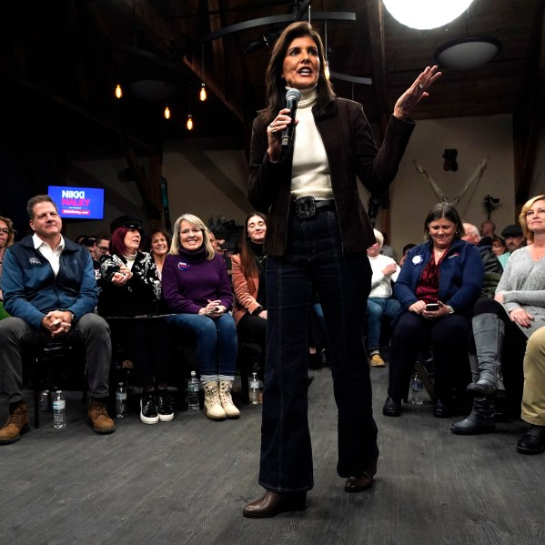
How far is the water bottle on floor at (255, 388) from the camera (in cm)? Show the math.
Endpoints: (254, 372), (254, 404)
True size: about 20.2 cm
Size in the image = 404 - 372 = 32 px
Focal length: about 510 px
Depth = focal length * true size / size in the image = 510 * 20.2 / 32 = 321.9 cm
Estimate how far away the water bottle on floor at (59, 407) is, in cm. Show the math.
Endpoints: (58, 389), (59, 429)
True size: about 20.4 cm
Size in the image = sqrt((59 - 58)^2 + (429 - 389)^2) = 40 px
Depth = focal length * true size / size in the image = 510 * 20.4 / 40 = 260.1 cm
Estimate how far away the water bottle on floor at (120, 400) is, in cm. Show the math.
Endpoints: (120, 381), (120, 418)
True size: about 20.6 cm
Size in the image = 418 - 381 = 37 px
Depth = focal length * true size / size in the image = 510 * 20.6 / 37 = 283.9 cm
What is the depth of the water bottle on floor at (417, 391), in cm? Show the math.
Endpoints: (416, 374), (416, 405)
True size: about 19.4 cm
Size in the image = 405 - 374 = 31 px
Depth = focal length * true size / size in the image = 510 * 19.4 / 31 = 319.2 cm
